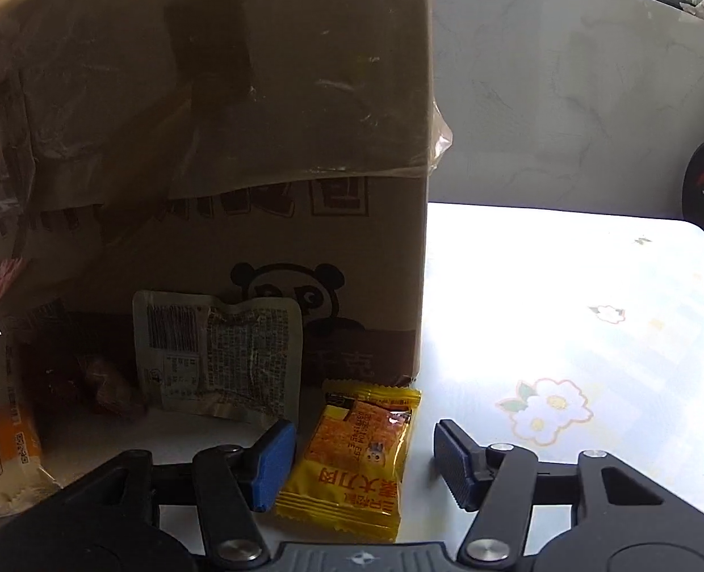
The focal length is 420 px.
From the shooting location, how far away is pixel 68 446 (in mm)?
163

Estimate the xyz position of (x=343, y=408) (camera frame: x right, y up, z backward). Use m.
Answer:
(-0.003, -0.050, -0.167)

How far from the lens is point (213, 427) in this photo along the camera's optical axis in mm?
176

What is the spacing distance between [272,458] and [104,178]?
0.127 metres

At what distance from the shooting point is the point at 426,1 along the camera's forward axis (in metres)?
0.105

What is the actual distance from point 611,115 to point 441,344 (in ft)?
4.934

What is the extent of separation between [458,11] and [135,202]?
1.366m

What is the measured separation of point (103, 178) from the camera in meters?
0.146

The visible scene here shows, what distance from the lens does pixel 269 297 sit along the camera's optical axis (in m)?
0.169

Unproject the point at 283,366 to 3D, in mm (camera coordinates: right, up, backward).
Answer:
(-29, -33, -171)

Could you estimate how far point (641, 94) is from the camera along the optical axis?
1.172 metres

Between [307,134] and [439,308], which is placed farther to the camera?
[439,308]

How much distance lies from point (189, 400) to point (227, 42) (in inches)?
5.91

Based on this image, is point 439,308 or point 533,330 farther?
point 439,308

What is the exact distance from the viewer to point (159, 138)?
136 mm

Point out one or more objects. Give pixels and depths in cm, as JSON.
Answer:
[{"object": "grey-green printed packet", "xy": [221, 358], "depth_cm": 17.5}, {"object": "yellow packet", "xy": [354, 461], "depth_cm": 14.5}]

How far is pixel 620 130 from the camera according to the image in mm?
1261

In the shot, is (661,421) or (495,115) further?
(495,115)
